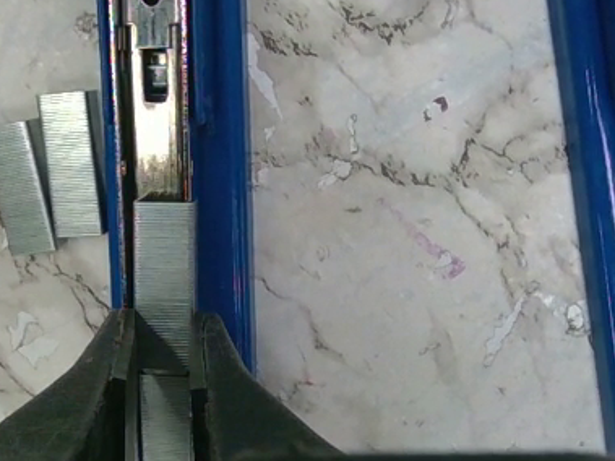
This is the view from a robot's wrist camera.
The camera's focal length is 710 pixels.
Depth ordering question: the point at (143, 372) in front of the point at (398, 111) relative to the camera? (Y/N)
=> Y.
Work out which of the point at (163, 458) and the point at (520, 354) is closer to the camera.
=> The point at (163, 458).
What's the camera's distance to the point at (367, 257)? Roughly is fine. Don't use digits.
=> One hundred seventy-five millimetres.
Compare the depth of the point at (129, 54) and the point at (554, 176). Which is farther?
=> The point at (554, 176).
Can you estimate how far the point at (520, 354) is from the point at (163, 458)? Roughly is fine. Don't use digits.
=> Ninety millimetres.
What distance separates the point at (554, 176) from the point at (367, 257)? Roughly is fine. Don't use digits.
=> Forty-six millimetres.
